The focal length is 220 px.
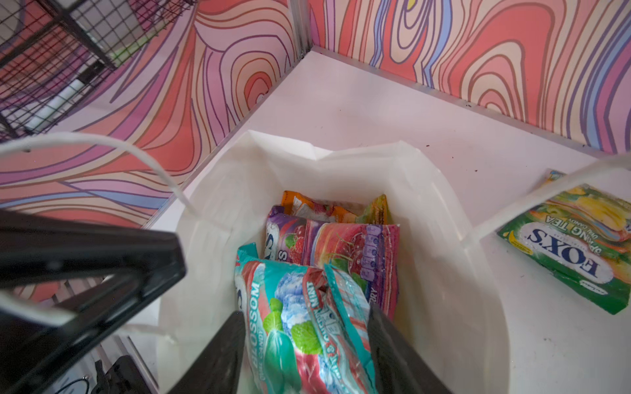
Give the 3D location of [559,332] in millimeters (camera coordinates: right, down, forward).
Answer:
(338, 167, 290)

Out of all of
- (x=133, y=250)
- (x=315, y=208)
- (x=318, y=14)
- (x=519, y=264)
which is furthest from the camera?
(x=318, y=14)

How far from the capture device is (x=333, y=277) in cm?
14.5

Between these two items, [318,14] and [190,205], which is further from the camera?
[318,14]

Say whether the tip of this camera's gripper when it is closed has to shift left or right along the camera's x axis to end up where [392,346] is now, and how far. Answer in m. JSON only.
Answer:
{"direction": "right", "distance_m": 0.029}

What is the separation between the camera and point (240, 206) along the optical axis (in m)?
0.204

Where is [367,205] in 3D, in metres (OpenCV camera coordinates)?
(0.070, 0.009, 0.239)

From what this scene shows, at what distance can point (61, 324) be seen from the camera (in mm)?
71

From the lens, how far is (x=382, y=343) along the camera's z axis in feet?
0.255

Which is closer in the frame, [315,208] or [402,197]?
[402,197]

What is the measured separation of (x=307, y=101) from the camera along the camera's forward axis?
0.528m

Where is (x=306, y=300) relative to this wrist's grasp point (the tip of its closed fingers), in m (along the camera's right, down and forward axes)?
(0.004, 0.017, 0.057)

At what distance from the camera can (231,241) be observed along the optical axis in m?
0.205

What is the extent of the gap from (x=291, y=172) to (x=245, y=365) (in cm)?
16.7

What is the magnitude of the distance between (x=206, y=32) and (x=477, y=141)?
55.9 centimetres

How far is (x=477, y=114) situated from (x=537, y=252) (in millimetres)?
260

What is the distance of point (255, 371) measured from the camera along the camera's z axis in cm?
18.2

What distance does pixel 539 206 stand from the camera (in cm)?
33.3

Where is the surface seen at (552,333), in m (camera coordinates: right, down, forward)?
(0.331, 0.169, 0.291)

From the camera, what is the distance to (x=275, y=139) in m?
0.169

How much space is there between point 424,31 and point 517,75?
181mm

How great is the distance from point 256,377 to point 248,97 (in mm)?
573

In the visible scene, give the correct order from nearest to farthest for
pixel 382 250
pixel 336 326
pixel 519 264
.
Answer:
pixel 336 326 < pixel 382 250 < pixel 519 264

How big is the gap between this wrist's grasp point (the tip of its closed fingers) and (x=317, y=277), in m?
0.065

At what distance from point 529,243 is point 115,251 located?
0.460 m

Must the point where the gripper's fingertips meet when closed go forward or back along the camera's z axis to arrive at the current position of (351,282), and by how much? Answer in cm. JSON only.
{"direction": "forward", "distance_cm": 5.4}

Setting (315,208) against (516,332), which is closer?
(315,208)
